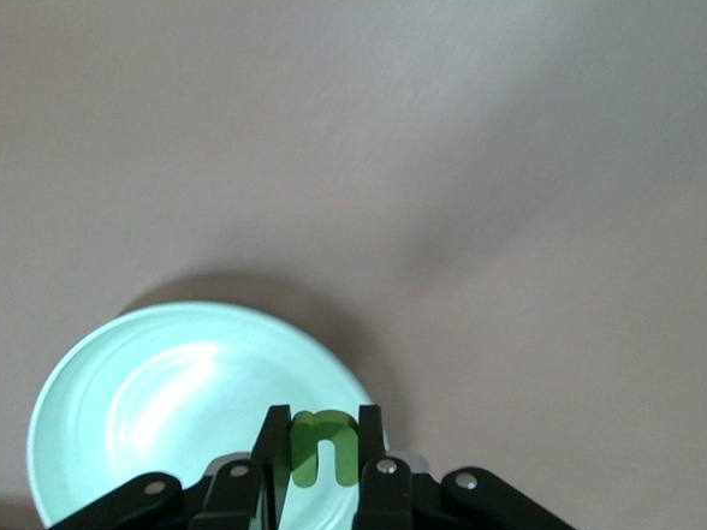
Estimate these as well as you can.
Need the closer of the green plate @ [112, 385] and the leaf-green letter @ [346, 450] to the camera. Should be the leaf-green letter.
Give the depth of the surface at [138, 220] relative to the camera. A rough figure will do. Maybe 24 cm.
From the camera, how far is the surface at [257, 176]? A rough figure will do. Maybe 24 cm.
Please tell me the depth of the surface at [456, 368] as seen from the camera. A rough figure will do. Roughly 25 cm from the viewpoint.
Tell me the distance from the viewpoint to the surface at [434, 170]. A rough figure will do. It's about 23 cm away.
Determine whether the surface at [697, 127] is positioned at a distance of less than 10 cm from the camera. no
